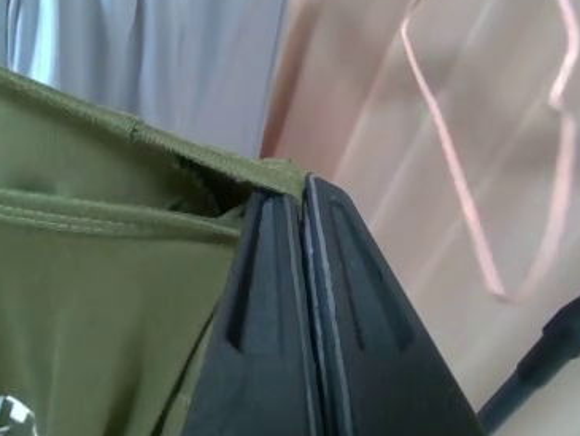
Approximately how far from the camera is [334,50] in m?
0.675

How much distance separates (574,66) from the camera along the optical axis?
0.584 m

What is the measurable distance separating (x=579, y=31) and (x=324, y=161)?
34.3cm

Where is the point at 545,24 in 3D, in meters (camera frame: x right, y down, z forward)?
(0.276, -0.209, 0.575)

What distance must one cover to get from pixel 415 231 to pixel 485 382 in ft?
0.917

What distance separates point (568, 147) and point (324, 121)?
29.9 cm

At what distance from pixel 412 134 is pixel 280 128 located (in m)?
0.190

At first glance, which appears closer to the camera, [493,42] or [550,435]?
[493,42]

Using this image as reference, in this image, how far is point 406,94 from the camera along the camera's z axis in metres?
0.670

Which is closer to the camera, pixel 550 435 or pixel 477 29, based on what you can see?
pixel 477 29

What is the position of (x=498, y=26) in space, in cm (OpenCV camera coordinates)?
(23.2, -21.4, 59.2)

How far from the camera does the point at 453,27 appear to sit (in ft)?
2.002

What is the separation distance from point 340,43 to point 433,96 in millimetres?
134

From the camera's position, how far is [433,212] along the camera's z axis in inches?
28.85

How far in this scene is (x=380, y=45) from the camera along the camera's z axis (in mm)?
650

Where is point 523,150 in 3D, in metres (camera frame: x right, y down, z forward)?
(0.283, -0.082, 0.647)

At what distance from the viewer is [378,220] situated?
774 millimetres

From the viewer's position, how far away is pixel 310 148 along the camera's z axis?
2.495ft

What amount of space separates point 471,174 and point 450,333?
266 millimetres

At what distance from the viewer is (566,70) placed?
0.588 metres
